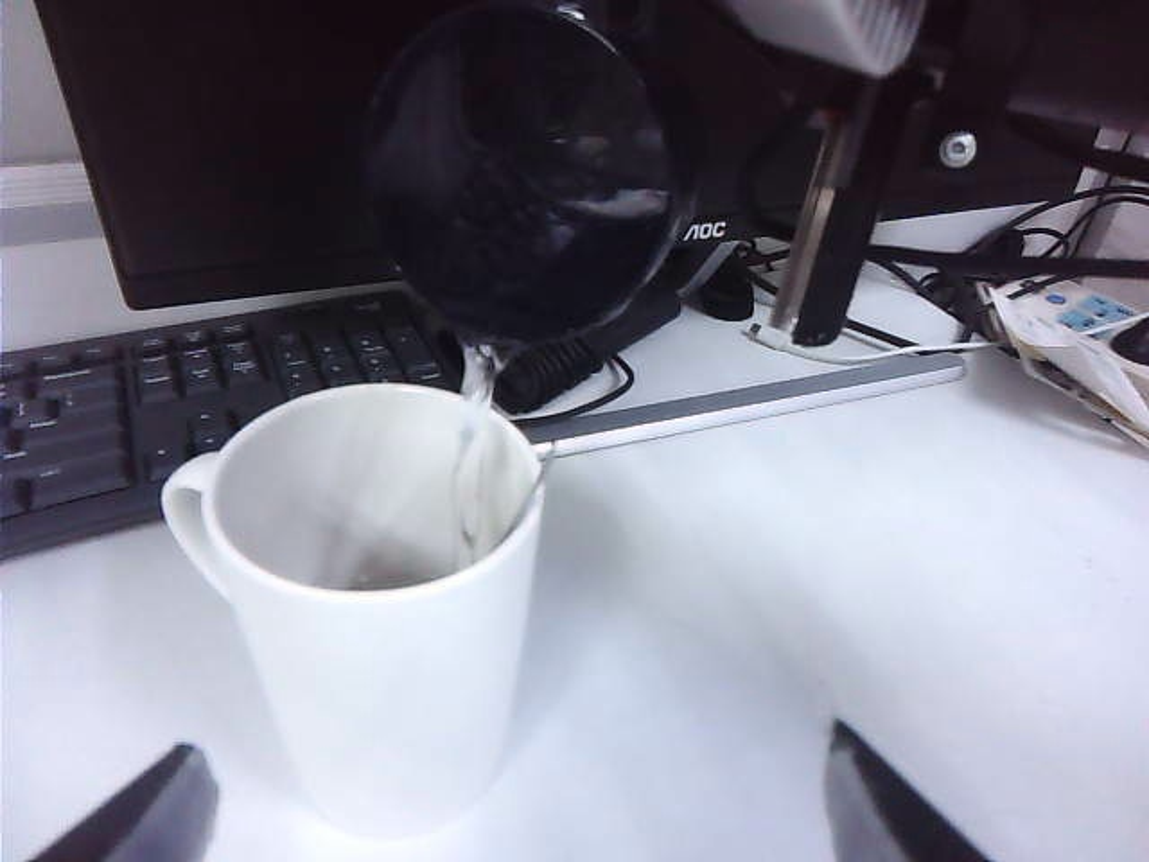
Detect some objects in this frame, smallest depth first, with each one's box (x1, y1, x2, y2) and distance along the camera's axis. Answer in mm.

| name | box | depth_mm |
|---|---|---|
| white mug | [162, 384, 542, 839] | 252 |
| black keyboard | [0, 291, 460, 559] | 363 |
| paper sheet | [991, 289, 1149, 431] | 460 |
| black cable | [736, 242, 790, 269] | 568 |

